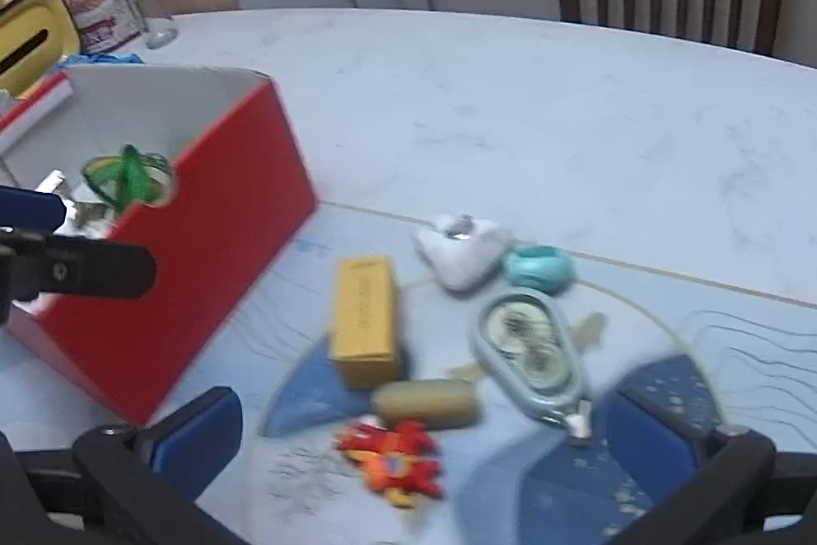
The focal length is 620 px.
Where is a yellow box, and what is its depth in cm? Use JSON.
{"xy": [366, 321], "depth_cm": 31.9}
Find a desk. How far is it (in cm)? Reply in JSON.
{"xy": [730, 152], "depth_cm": 41.2}
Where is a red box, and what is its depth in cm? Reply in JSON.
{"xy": [212, 218], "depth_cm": 34.8}
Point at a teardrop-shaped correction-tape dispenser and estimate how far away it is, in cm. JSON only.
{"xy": [529, 350], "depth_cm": 31.1}
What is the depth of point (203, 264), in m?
0.348
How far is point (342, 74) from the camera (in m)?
0.576
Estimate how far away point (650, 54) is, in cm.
51.9
